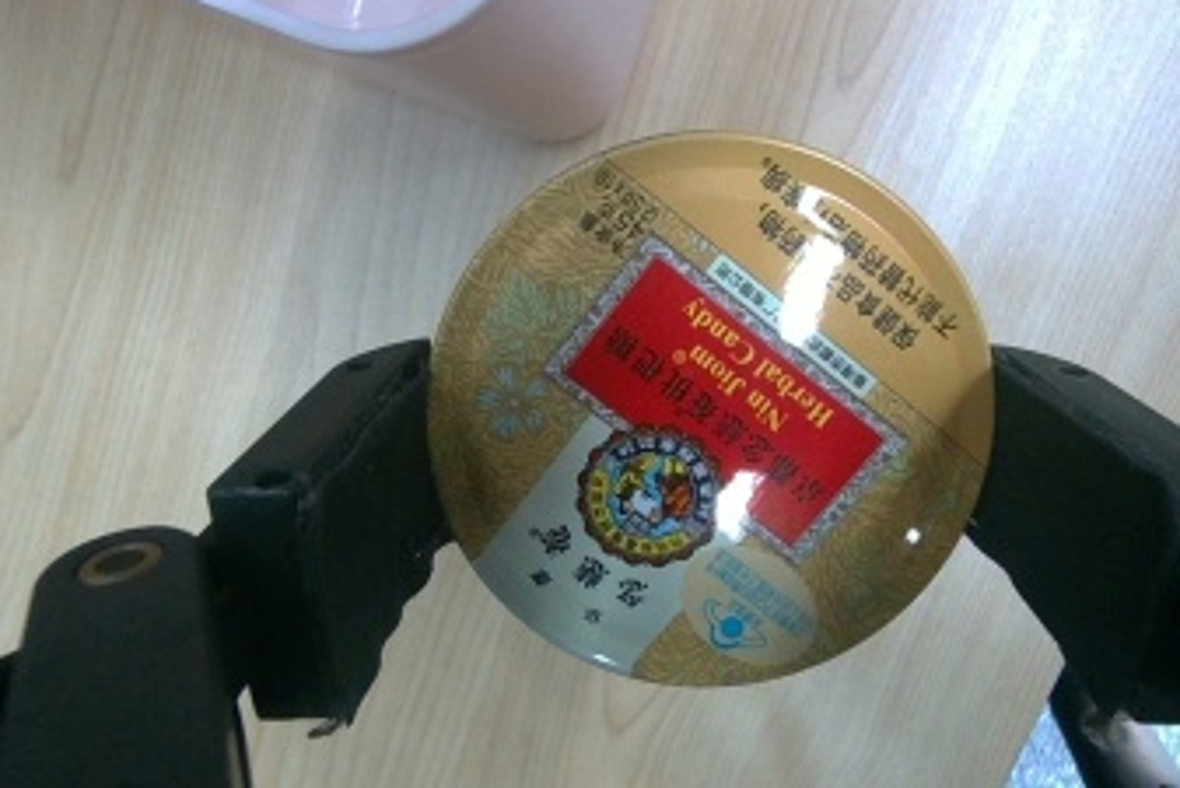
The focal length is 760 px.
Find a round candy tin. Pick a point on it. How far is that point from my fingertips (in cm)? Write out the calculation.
Where the fingertips would meet: pixel (698, 418), depth ≈ 11.4 cm
Round candy tin: pixel (712, 404), depth ≈ 8.8 cm
Ahead = object depth − fingertip depth = 8.8 − 11.4 = -2.6 cm
Right of the fingertips ≈ -0.1 cm
Down from the fingertips ≈ -0.3 cm
Total distance = √(ahead² + right² + down²) = √((-2.6)² + (-0.1)² + (-0.3)²) = 2.6 cm
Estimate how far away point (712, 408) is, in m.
0.09
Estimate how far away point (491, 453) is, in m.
0.09
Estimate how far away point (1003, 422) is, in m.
0.09
